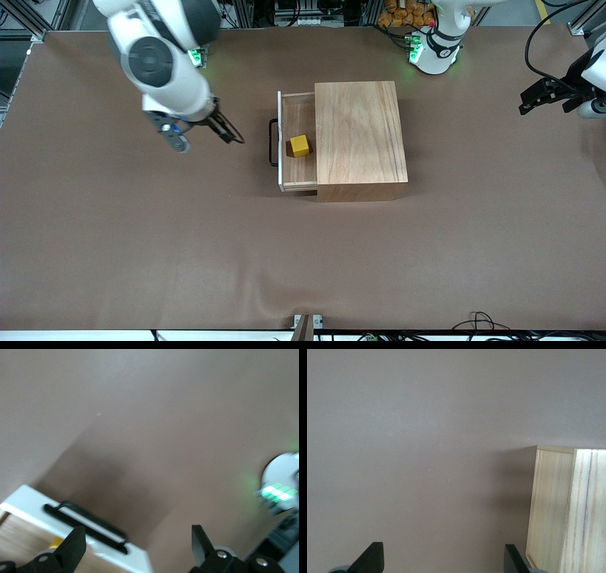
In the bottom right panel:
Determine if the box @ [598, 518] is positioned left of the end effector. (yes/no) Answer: No
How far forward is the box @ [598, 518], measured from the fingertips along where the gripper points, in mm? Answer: 234 mm
